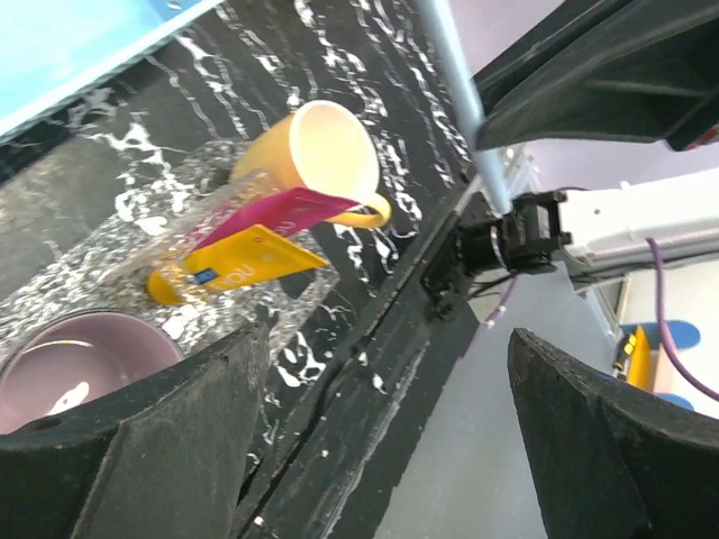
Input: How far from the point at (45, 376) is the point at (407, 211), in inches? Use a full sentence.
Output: A string stretched from the point at (407, 211) to the point at (45, 376) would measure 15 inches.
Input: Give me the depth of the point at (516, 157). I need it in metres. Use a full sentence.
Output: The camera sees the point at (516, 157) at a depth of 0.79 metres.
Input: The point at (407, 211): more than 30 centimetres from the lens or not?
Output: Yes
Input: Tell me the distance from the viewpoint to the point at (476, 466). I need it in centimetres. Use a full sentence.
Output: Looking through the camera, the point at (476, 466) is about 58 centimetres away.
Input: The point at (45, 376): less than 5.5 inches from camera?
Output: No
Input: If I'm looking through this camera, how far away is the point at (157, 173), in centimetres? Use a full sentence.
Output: The point at (157, 173) sits 37 centimetres from the camera.
